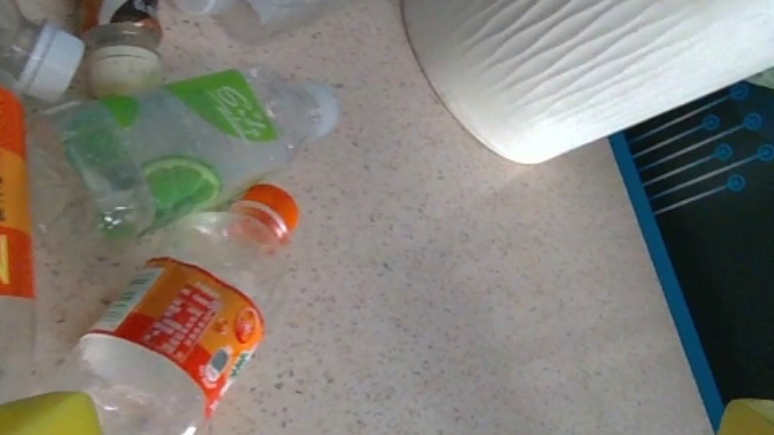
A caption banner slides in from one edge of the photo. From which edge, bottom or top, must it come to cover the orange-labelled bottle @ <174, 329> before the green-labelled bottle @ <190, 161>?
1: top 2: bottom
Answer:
2: bottom
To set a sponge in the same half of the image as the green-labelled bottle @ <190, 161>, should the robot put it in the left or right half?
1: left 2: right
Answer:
1: left
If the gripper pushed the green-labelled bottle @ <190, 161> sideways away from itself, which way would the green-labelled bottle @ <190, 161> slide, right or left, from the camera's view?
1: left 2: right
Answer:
1: left
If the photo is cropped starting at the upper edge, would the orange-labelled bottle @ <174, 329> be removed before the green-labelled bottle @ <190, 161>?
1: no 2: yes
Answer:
1: no
